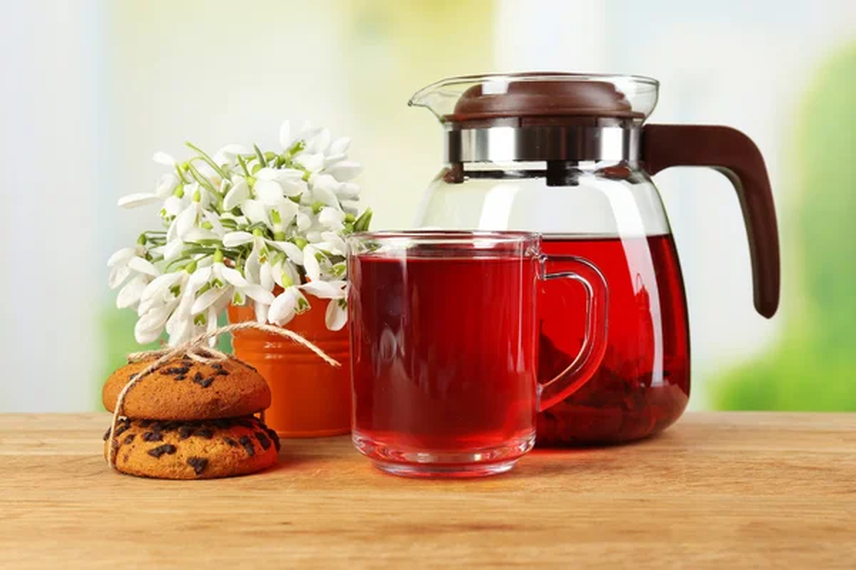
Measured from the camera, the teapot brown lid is 0.70 m away.
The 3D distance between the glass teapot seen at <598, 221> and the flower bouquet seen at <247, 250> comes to 0.15 m.
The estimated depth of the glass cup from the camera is 0.65 m.
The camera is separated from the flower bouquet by 0.74 m.
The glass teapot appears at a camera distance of 0.72 m.
